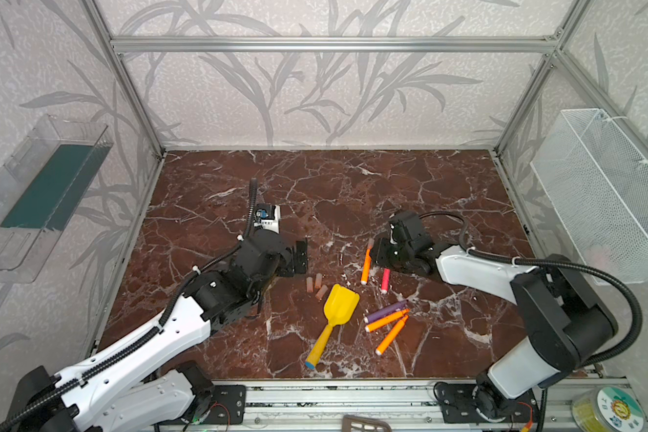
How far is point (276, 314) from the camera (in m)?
0.88
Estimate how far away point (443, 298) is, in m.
0.91
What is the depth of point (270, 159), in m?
1.22
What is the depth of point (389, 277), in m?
0.94
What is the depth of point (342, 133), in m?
1.24
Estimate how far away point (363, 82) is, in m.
1.09
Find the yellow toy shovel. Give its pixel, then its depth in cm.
(341, 305), 88.2 cm
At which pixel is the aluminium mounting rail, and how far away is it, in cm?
(267, 403), 76.8 cm
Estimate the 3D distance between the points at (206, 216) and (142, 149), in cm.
35.4
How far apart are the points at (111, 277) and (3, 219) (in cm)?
39.3
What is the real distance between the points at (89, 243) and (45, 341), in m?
0.23
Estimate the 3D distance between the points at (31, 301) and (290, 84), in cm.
81.9
